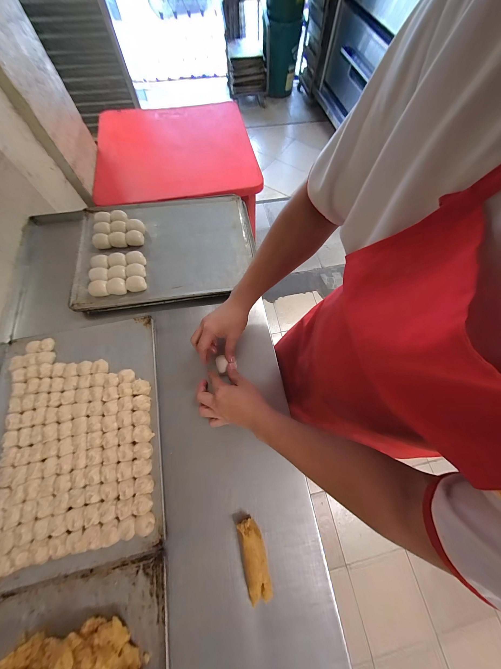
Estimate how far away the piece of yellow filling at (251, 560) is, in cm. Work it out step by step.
Endpoints: (248, 515), (262, 601)
True size ≈ 14.7 cm
Size in pixels = √((262 - 248)² + (601 - 515)²) = 87 px
Focal length ≈ 220 px
Depth = focal length · true size / size in pixels = 220 · 14.7 / 87 = 37.2 cm
